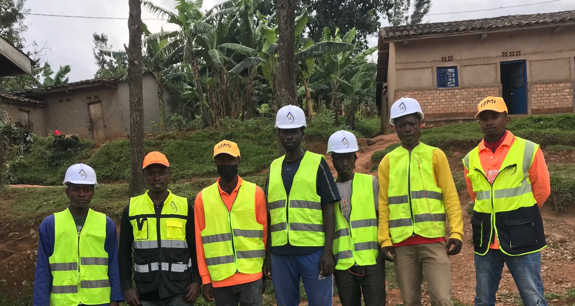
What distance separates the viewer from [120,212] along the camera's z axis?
773cm

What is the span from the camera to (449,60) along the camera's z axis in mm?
15206

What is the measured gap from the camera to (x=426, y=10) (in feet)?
104

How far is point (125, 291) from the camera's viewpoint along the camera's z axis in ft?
11.1

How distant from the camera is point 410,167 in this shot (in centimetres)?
340

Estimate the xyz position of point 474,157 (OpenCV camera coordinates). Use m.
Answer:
(1.45, 0.03, 3.44)

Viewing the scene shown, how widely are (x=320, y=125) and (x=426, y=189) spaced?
12.2 m

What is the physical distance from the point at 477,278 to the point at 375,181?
104cm

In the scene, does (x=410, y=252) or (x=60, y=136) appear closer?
(x=410, y=252)

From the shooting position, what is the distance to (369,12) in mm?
28480

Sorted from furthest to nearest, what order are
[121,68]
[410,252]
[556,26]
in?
[121,68], [556,26], [410,252]

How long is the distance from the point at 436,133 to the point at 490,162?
399 inches

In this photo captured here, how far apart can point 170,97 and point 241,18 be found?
7.23 meters

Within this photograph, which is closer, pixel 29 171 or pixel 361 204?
pixel 361 204

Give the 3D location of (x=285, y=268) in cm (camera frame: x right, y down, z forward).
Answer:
(-1, 87, 332)

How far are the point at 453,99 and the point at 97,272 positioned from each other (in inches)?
552

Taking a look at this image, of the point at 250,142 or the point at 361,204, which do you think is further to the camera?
the point at 250,142

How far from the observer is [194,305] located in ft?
19.1

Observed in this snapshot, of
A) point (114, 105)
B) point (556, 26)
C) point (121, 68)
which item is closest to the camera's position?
point (556, 26)

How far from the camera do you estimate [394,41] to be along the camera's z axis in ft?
49.4

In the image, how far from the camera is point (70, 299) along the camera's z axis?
3195 mm

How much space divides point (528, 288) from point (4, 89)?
24.3 meters

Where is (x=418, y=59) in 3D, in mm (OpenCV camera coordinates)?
(4498, -3218, 15294)
